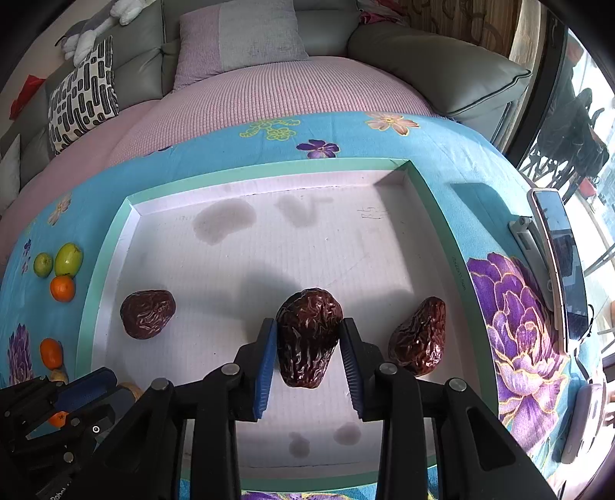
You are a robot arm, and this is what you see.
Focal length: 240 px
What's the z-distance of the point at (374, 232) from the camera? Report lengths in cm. The camera is 18.3 cm from the point at (374, 232).
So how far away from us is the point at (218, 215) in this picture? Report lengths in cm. It's roughly 20.0 cm from the lens.
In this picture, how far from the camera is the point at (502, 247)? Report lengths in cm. 16.6 cm from the camera.
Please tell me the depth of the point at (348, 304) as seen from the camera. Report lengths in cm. The point at (348, 304) sits about 15.4 cm away.
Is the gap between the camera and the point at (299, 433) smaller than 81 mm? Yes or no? No
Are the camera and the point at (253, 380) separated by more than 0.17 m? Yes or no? No
